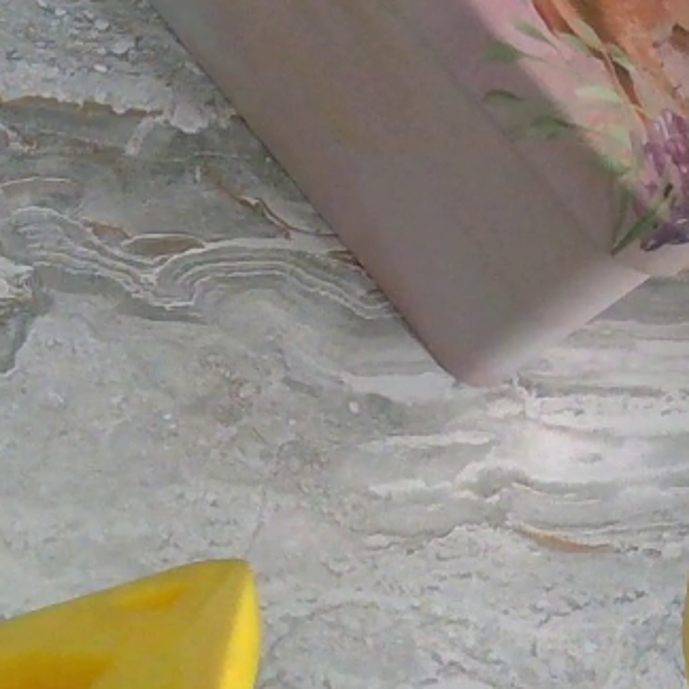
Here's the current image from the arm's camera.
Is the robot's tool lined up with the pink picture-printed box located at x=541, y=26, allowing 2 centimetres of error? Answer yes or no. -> no
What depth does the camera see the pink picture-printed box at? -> 14.2 centimetres
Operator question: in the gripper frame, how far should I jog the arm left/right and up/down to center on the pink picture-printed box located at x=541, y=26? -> right: 1.2 centimetres and up: 5.1 centimetres
